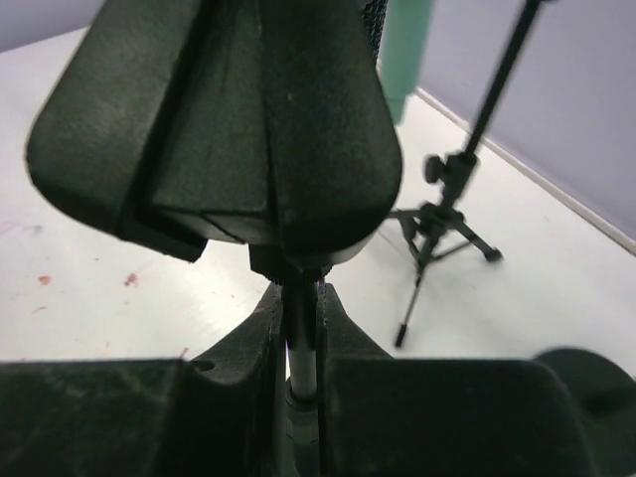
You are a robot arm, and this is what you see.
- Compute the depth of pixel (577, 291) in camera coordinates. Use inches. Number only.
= 16.2
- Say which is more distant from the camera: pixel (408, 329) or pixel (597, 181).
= pixel (597, 181)
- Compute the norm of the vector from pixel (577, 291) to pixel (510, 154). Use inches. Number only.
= 8.2
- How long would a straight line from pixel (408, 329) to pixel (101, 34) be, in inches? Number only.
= 14.5
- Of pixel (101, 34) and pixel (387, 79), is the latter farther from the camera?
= Yes
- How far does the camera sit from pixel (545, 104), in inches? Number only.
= 18.2
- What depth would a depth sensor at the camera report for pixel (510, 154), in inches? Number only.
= 20.8
